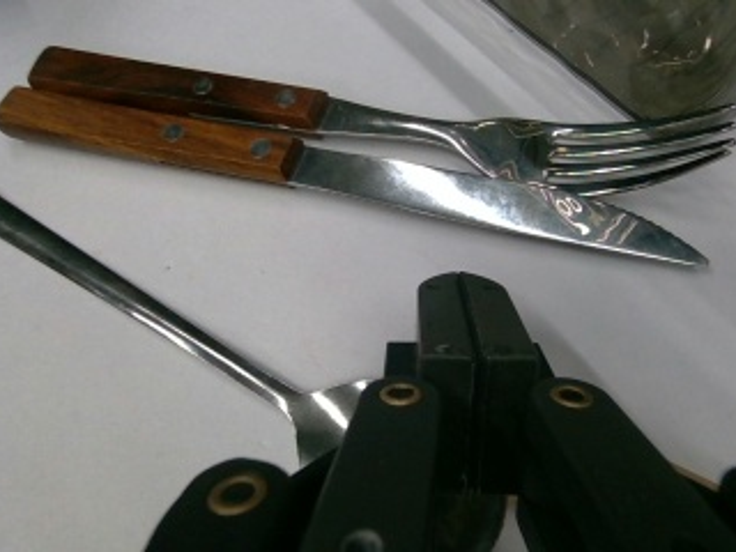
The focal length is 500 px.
viewer distance to the spoon at (x=129, y=302): 13.6 cm.
sensor-to-surface at (x=463, y=348) distance: 7.5 cm.
the surface at (x=645, y=192) range from camera: 12.5 cm.
the surface at (x=242, y=392) camera distance: 12.2 cm.
far object the surface at (x=599, y=26) vs the surface at (x=37, y=231): The surface at (x=37, y=231).
3D dist the surface at (x=408, y=95) to the spoon at (x=129, y=302): 9.7 cm.
distance the surface at (x=37, y=231) to the surface at (x=463, y=348): 13.4 cm.
